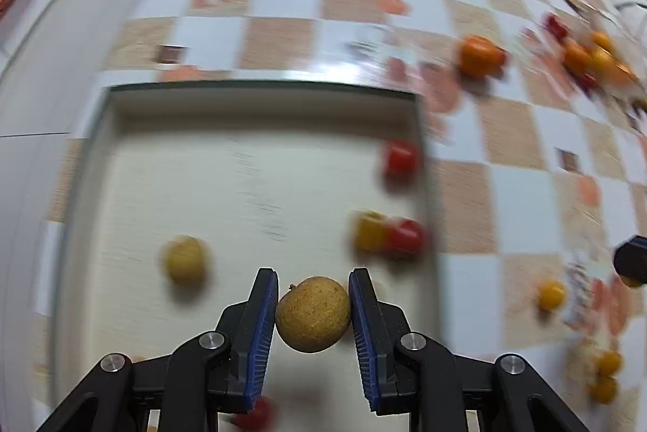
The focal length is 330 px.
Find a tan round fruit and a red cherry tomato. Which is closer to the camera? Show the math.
Tan round fruit: pixel (311, 317), depth ≈ 9.8 cm
Red cherry tomato: pixel (401, 157), depth ≈ 19.1 cm
Comparison: 9.8 < 19.1
Answer: tan round fruit
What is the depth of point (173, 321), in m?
0.164
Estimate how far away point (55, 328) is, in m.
0.129
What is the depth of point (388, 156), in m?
0.193
